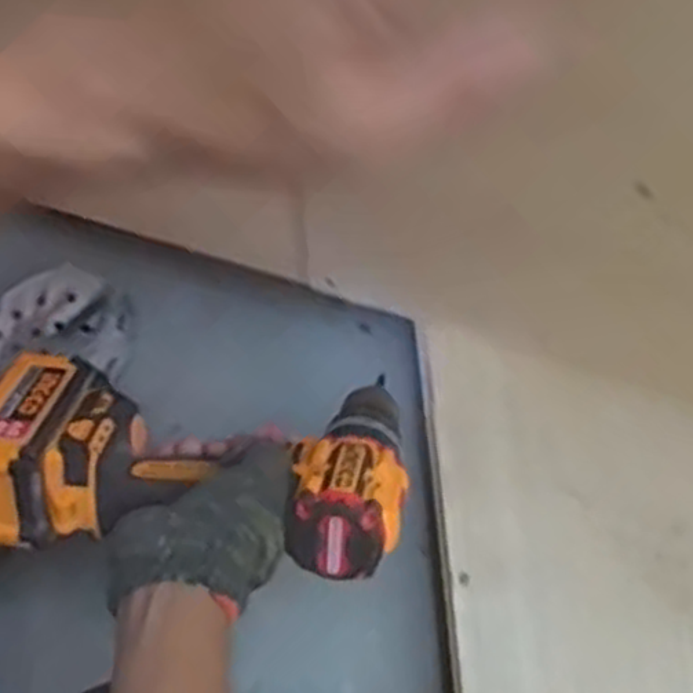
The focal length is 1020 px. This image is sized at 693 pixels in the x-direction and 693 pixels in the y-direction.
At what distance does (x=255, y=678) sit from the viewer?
0.795 meters

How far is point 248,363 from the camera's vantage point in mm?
846

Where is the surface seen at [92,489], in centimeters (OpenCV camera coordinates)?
(-14.6, 8.2, 58.0)

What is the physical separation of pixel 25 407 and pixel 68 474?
0.186ft

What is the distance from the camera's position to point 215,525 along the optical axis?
54.2cm

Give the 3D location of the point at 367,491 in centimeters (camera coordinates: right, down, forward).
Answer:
(1.2, 8.2, 57.7)

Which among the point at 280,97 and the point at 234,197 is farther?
the point at 234,197

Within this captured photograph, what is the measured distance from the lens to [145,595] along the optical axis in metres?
0.528

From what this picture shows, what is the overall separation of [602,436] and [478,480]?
0.295 ft

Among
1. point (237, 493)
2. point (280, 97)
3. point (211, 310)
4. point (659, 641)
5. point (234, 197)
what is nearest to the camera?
point (280, 97)

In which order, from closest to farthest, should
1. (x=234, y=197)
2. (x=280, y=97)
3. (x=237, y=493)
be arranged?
(x=280, y=97)
(x=237, y=493)
(x=234, y=197)

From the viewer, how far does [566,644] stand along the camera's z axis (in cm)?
68.3

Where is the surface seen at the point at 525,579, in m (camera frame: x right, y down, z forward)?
(0.123, 0.160, 0.700)

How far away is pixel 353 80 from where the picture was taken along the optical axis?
0.268 metres

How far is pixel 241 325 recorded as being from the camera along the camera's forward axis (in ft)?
2.770

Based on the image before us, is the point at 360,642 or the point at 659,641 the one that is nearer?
the point at 659,641

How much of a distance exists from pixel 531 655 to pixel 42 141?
520 mm

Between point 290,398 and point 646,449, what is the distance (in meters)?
0.287

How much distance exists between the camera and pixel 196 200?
76.0cm

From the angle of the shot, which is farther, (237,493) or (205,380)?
(205,380)

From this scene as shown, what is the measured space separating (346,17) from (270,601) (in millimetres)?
618

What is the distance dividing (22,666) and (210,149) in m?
0.597

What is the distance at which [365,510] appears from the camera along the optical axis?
56.0 cm
